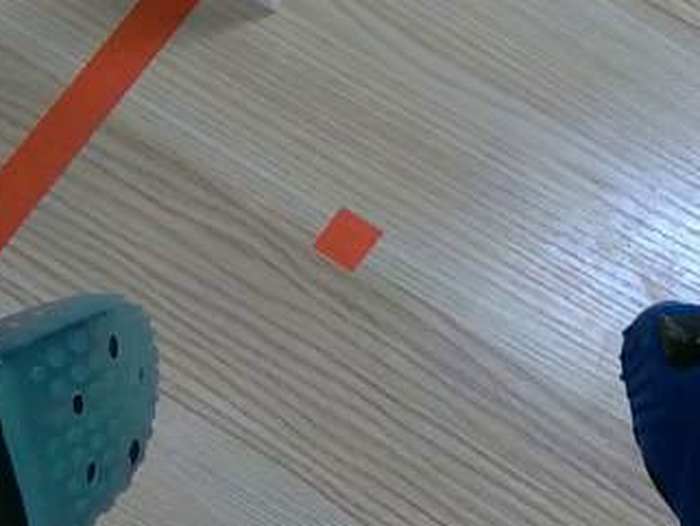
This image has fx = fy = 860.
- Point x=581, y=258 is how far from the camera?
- 13.1 in
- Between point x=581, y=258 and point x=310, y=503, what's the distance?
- 5.5 in
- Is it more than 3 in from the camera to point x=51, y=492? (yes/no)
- Yes
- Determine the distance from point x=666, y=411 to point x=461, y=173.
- 9.4 in
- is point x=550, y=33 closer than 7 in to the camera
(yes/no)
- No
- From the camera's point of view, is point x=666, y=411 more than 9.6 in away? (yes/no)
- No
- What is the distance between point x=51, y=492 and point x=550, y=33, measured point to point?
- 12.1 in
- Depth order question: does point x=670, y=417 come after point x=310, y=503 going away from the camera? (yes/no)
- No
